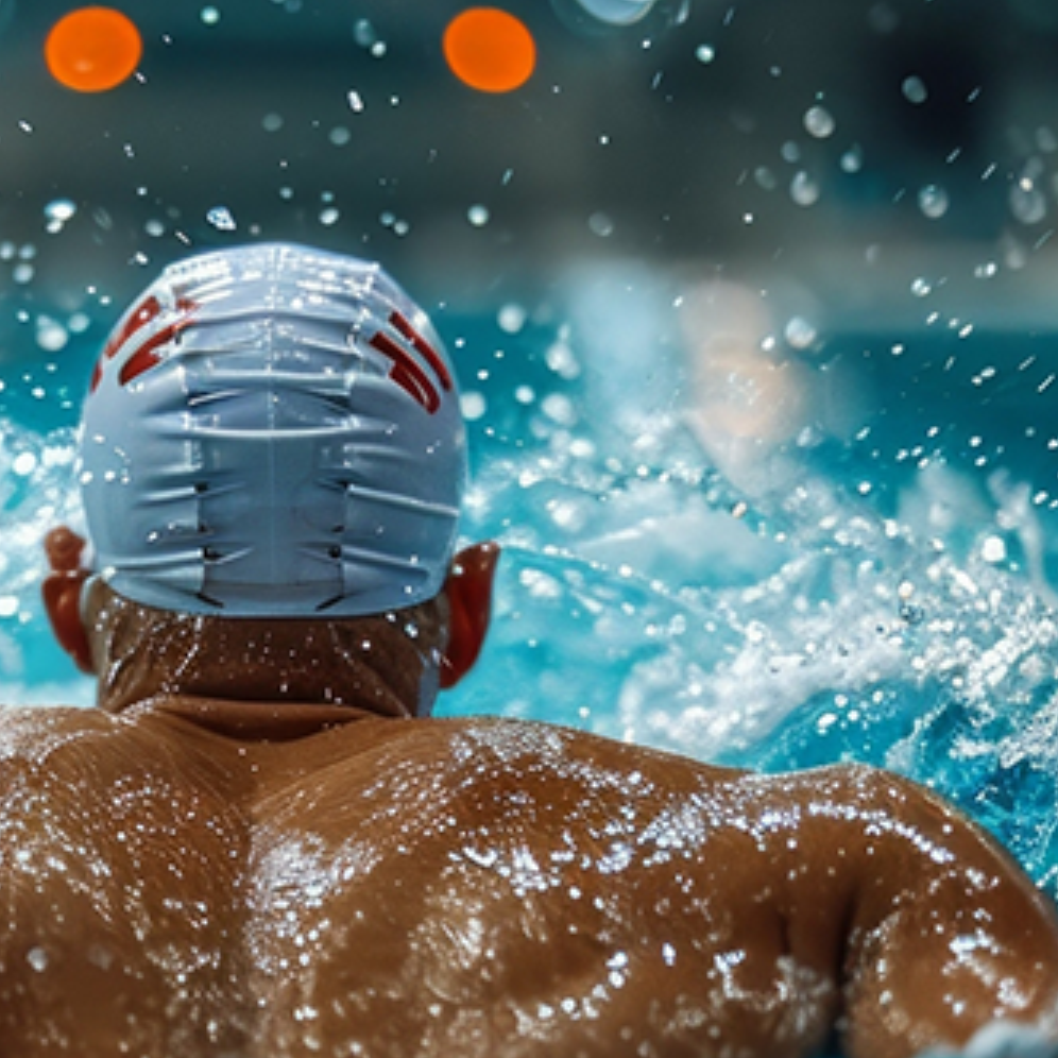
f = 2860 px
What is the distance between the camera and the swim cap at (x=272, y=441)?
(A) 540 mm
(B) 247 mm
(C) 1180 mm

(C)

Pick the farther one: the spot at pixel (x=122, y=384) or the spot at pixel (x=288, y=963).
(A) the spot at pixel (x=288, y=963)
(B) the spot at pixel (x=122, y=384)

(B)

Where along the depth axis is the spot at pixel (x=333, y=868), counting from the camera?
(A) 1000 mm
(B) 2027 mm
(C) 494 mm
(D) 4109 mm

(A)

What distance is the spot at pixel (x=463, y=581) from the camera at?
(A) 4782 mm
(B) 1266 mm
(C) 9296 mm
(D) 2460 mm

(B)

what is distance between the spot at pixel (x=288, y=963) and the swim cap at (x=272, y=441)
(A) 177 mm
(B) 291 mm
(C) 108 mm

(B)

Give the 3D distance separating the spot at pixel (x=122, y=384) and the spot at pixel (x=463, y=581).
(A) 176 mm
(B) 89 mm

(A)

